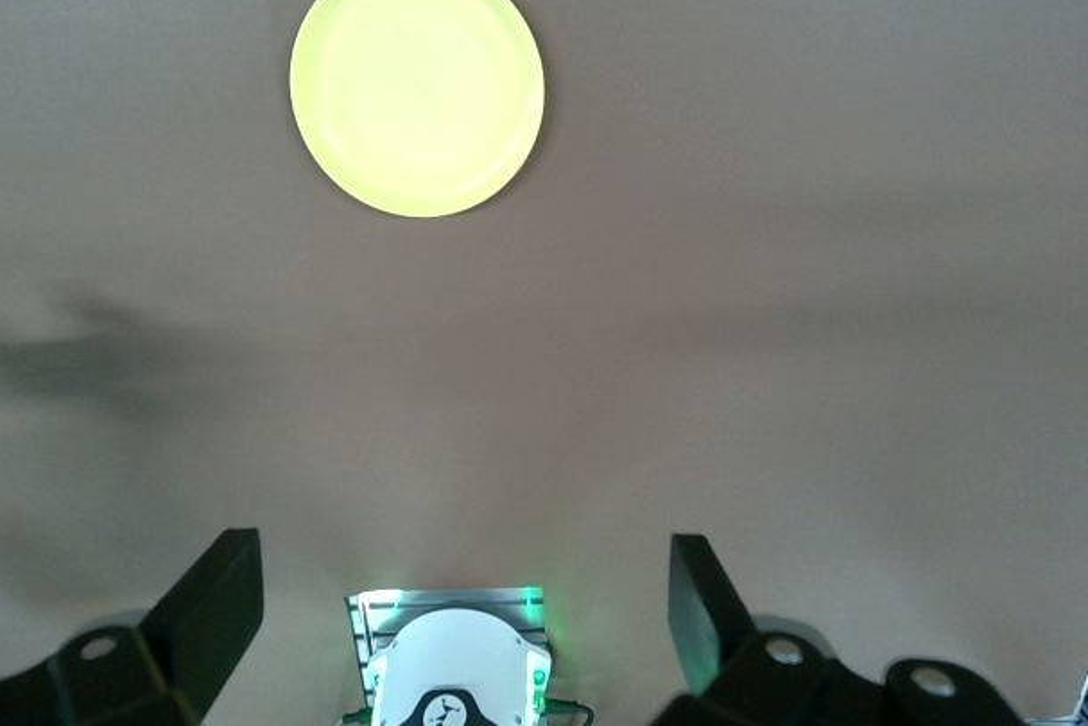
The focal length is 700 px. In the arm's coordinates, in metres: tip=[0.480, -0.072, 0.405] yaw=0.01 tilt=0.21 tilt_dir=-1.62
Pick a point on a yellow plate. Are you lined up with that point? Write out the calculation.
Yellow plate: pixel (416, 63)
Where the gripper would land: (505, 206)
Error right in the picture ≈ -0.064 m
Error up in the picture ≈ 0.109 m
Picture right, in the arm's axes = (cos(yaw), sin(yaw)) = (cos(0.01), sin(0.01)) = (1.000, 0.010)
Picture up, in the arm's axes = (-sin(yaw), cos(yaw)) = (-0.010, 1.000)
Move = error right * picture right + error up * picture up = -0.064 * (1.000, 0.010) + 0.109 * (-0.010, 1.000) = (-0.065, 0.108) m
Goal = tip + move = (0.480, -0.072) + (-0.065, 0.108) = (0.415, 0.036) m
Distance to move = sqrt((-0.065)^2 + 0.108^2) = 0.126 m
Lined up (within 0.02 m)? 0.126 >= 0.02, so no
